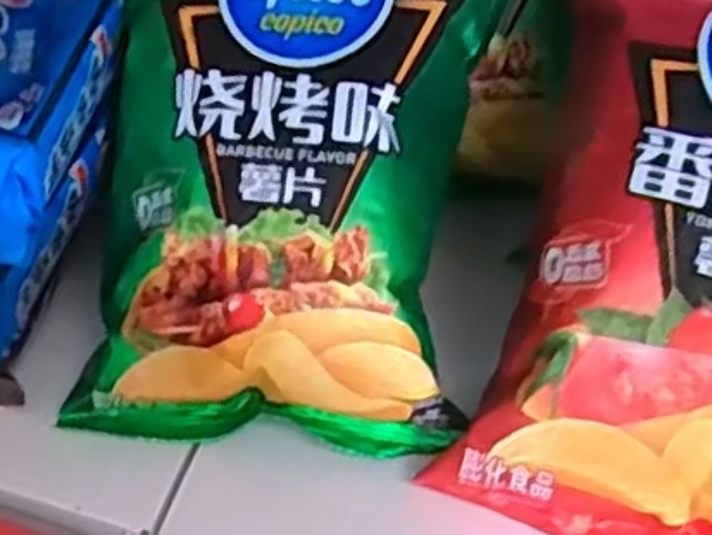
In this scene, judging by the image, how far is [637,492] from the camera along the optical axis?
30.6 centimetres

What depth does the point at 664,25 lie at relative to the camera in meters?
0.316

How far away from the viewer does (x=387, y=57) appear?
0.315 meters

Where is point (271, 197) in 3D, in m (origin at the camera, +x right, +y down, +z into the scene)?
(-0.027, -0.021, 0.310)

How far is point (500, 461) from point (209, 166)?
0.128 metres

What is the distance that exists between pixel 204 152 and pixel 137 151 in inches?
1.22

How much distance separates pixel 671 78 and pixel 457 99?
0.066 metres

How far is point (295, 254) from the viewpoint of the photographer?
309 mm

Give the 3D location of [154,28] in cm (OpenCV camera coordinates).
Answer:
(-6.6, -7.6, 32.4)

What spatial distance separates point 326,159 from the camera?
0.309m

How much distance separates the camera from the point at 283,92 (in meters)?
0.312

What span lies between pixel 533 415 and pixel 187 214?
0.402 feet

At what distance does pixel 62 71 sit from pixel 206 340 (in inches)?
3.75

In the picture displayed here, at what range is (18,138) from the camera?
0.286 meters

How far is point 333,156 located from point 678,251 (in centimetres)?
10.3

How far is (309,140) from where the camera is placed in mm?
310

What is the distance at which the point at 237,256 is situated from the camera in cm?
31.1

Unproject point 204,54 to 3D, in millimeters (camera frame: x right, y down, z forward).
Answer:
(-49, -66, 317)
